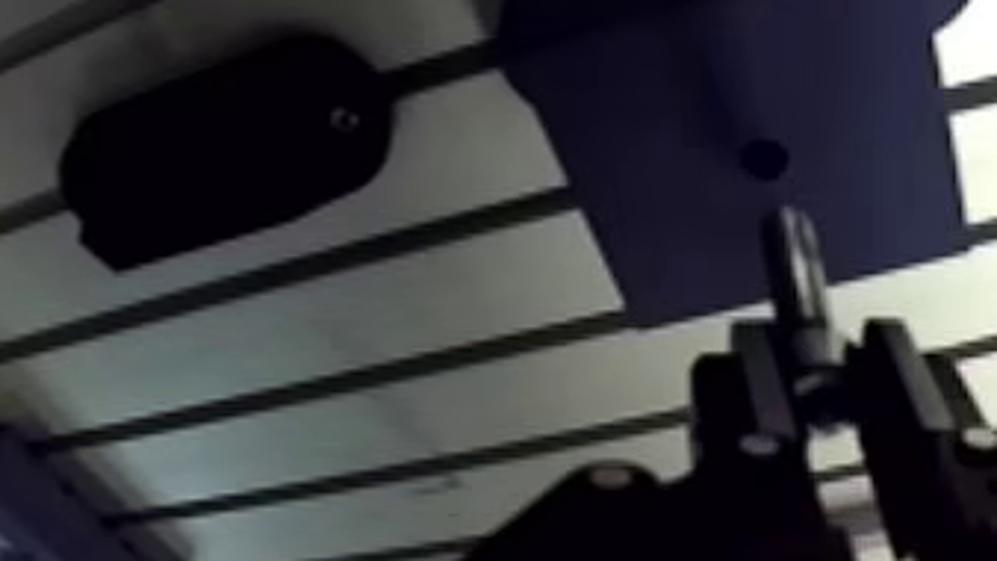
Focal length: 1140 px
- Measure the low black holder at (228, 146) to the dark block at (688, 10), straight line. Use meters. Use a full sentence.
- Taking depth into account, the low black holder at (228, 146) and the dark block at (688, 10) are 0.144m apart.
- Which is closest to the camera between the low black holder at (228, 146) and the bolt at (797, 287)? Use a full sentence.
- Weighing the low black holder at (228, 146) against the bolt at (797, 287) for camera distance, the nearer is the bolt.
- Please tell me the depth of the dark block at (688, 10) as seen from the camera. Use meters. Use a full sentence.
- The dark block at (688, 10) has a depth from the camera of 0.195m.
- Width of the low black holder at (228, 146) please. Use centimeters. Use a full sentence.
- To fit around the low black holder at (228, 146), the fingers should spread 4.6cm.
